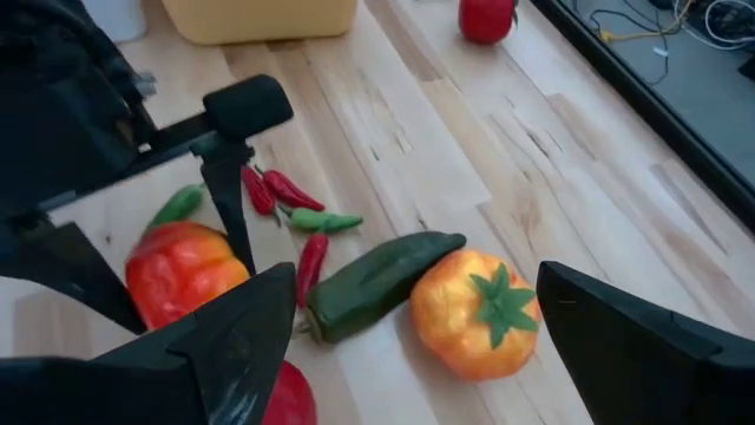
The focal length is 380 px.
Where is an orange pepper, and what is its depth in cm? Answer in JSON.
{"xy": [184, 269], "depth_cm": 20.0}
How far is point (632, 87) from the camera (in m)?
0.428
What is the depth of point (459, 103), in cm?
39.5
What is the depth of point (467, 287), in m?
0.226
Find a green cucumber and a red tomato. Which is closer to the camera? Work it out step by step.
Green cucumber: pixel (358, 295), depth ≈ 24.7 cm
Red tomato: pixel (480, 18), depth ≈ 41.2 cm
Compare the depths: 24.7 < 41.2
Answer: green cucumber
